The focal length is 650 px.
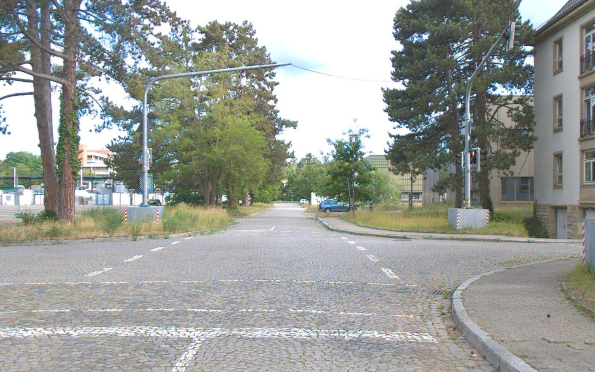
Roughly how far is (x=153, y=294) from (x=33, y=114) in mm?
20013

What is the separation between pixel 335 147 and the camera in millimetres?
54650

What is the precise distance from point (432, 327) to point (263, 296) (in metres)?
3.01

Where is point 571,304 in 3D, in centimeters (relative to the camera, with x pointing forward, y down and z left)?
(884, 157, -379)

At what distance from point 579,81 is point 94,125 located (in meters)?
27.7

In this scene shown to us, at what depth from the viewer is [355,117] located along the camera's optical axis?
55608 mm

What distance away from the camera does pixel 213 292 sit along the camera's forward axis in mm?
10673

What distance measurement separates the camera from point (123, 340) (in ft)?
23.4

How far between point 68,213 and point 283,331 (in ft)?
72.5

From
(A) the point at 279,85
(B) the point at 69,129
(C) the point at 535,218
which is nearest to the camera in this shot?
(B) the point at 69,129

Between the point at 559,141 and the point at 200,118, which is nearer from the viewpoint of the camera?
the point at 559,141

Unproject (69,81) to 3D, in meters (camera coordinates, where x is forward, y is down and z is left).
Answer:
(27.22, -4.13, 9.51)

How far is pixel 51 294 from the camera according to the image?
10.7 meters

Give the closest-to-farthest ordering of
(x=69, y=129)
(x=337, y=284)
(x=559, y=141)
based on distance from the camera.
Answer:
1. (x=337, y=284)
2. (x=69, y=129)
3. (x=559, y=141)

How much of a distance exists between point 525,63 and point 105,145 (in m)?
38.8

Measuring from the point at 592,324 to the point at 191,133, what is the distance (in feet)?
179

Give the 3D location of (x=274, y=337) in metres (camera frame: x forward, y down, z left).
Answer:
(7.40, 1.66, 0.27)

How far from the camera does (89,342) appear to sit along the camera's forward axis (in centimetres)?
713

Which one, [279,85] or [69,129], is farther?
[279,85]

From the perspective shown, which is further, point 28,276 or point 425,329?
point 28,276

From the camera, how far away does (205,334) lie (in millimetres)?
7473

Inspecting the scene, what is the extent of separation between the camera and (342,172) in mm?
54512

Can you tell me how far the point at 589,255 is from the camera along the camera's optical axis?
11.7m
